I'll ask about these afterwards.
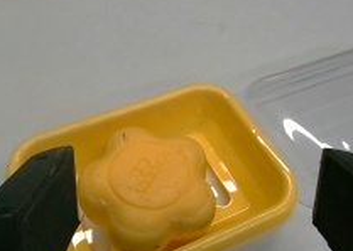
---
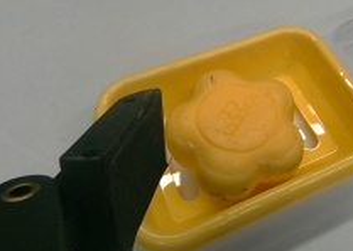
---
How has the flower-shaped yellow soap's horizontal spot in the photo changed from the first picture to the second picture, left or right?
right
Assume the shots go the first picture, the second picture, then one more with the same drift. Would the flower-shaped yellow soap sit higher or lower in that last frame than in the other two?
higher
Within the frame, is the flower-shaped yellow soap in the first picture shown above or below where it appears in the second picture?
below
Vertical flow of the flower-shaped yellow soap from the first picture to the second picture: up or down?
up
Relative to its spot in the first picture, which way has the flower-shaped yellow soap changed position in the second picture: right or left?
right
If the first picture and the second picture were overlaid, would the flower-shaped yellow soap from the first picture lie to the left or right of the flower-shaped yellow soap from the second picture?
left
